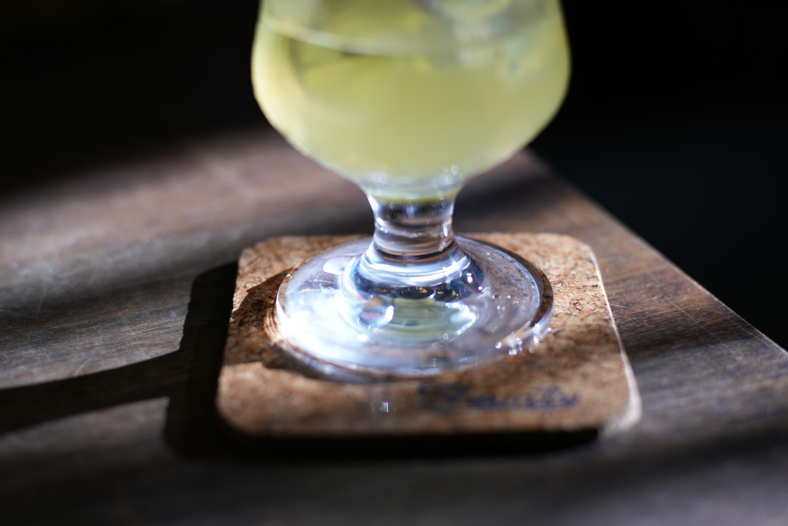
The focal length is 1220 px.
<question>Hey, how wide's the glass stem?</question>
<answer>A grasp on the glass stem requires a jaw opening of about 1.9 cm.</answer>
<question>How far does the glass base rim @ <395, 373> sit from the glass stem @ <413, 228>?</question>
<answer>From the glass stem @ <413, 228> to the glass base rim @ <395, 373> it is 4.3 cm.</answer>
<question>Which has the bigger maximum extent, the glass foot or the square cork coaster @ <443, 400>?</question>
<answer>Measured along its longest side, the larger of the glass foot and the square cork coaster @ <443, 400> is the square cork coaster.</answer>
<question>How long is the glass base rim in actual size?</question>
<answer>The true length of the glass base rim, not its pixel size, is 6.5 cm.</answer>
